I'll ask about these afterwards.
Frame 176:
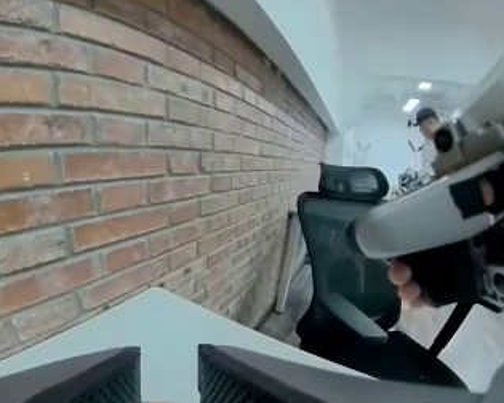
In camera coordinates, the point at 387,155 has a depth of 144.2 inches.
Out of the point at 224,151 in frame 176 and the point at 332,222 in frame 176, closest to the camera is the point at 224,151 in frame 176.
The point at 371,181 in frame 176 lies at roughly 44.2 inches from the camera.
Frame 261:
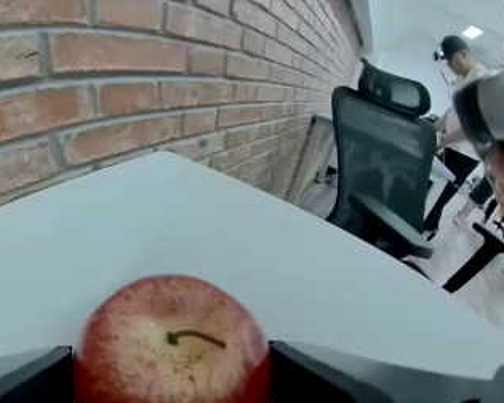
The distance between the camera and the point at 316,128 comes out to 55.3 inches.
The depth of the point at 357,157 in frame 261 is 33.8 inches.
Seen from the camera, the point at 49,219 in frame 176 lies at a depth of 10.2 inches.
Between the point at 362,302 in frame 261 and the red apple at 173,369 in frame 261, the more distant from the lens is the point at 362,302 in frame 261.
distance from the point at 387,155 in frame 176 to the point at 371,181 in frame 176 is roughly 118.5 inches
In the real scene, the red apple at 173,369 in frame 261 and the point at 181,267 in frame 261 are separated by 5.1 inches, point to point.
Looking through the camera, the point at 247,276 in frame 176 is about 40.8 inches away.
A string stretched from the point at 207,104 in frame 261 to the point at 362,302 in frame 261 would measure 17.0 inches.
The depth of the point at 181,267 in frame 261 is 7.5 inches.
